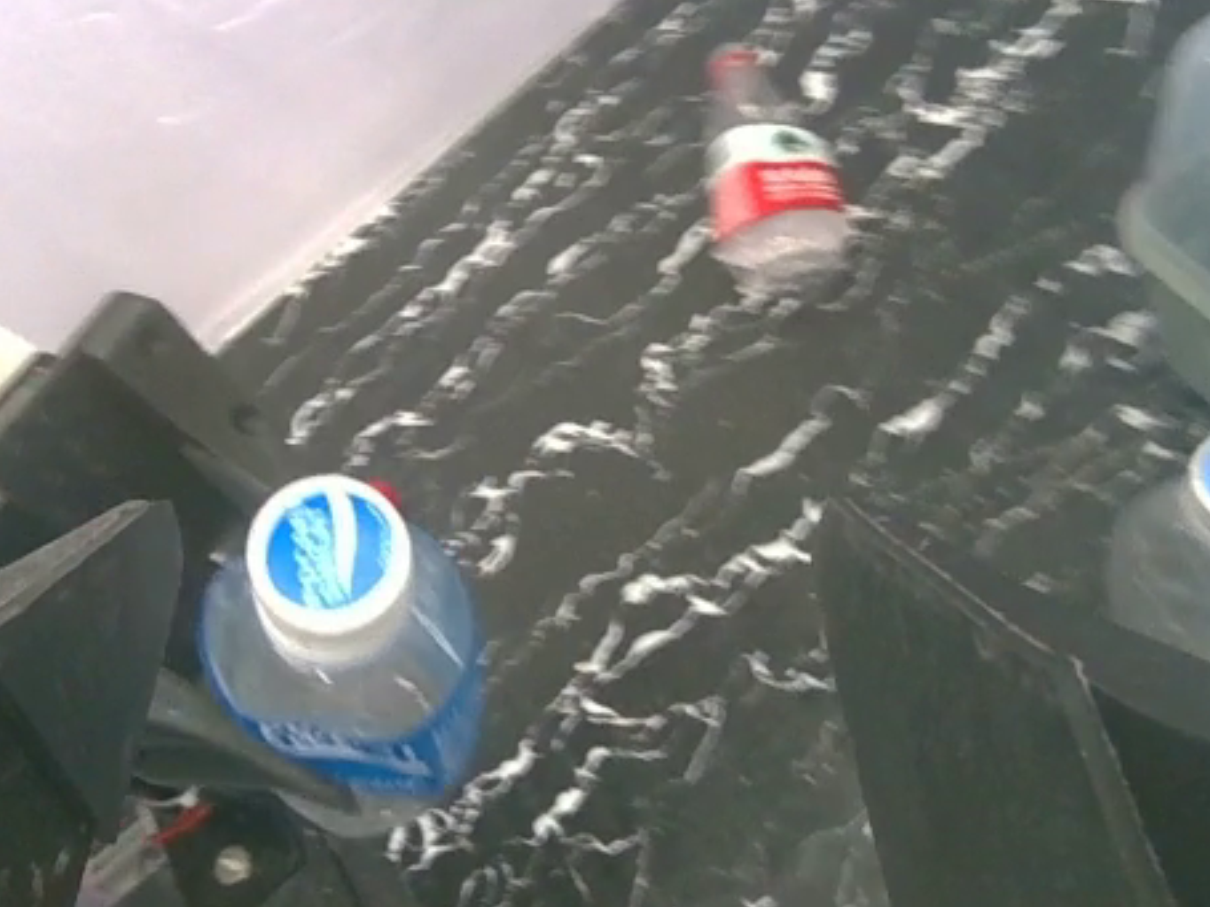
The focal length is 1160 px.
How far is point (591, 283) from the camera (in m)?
0.709
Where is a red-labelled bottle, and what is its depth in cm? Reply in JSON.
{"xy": [769, 160], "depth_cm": 63.5}
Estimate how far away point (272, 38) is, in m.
0.770
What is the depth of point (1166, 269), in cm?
45.2
